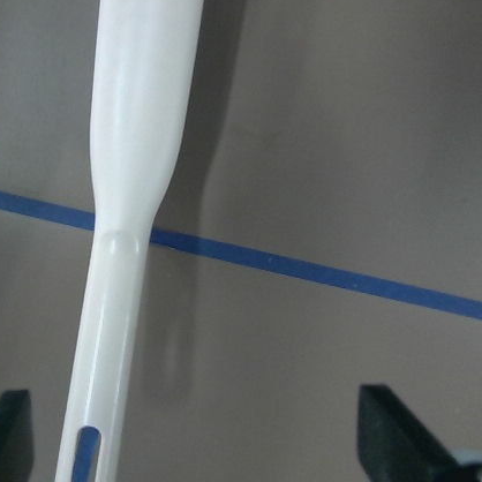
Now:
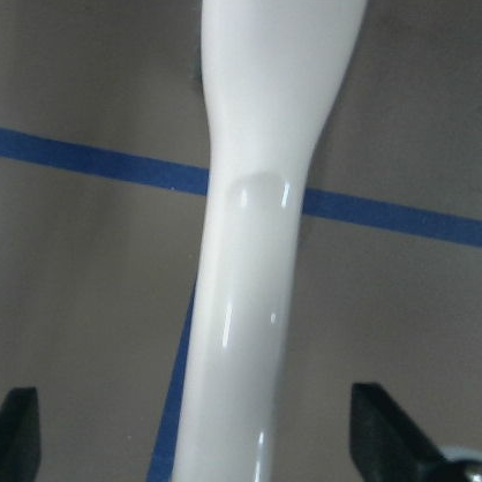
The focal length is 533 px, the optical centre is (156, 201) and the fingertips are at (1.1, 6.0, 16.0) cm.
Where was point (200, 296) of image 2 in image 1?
[82, 315]
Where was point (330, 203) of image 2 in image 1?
[205, 245]
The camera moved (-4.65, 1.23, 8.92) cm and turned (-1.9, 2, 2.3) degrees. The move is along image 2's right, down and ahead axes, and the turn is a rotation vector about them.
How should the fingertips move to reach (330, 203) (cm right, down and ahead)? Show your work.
In image 1: (205, 245)
Lens distortion: small
With the camera's turn undone = (205, 245) rotated by (1.9, -2, -2.3) degrees = (188, 226)
Shift in x = 188 - 330 = -142 px
Pixels from centre = 188 - 156 = 32 px
Depth = (focal length * move right - pixels from centre * move ahead) / shift = (533 * (-4.65) - 32 * 8.92) / (-142) = (-2478.45 - 285.44) / (-142) = -2763.89 / (-142) = 19.5 cm
Right of the camera = (x - centre x) * depth / focal length = (330 - 156) * 19.5 / 533 = 6.4 cm
Down from the camera = (y - centre y) * depth / focal length = (203 - 201) * 19.5 / 533 = 0.1 cm
From the fingertips = (right, down, depth) - fingertips = (6.4, 0.1, 19.5) - (1.1, 6.0, 16.0) = (5.3, -5.9, 3.5) cm
Between the fingers? no
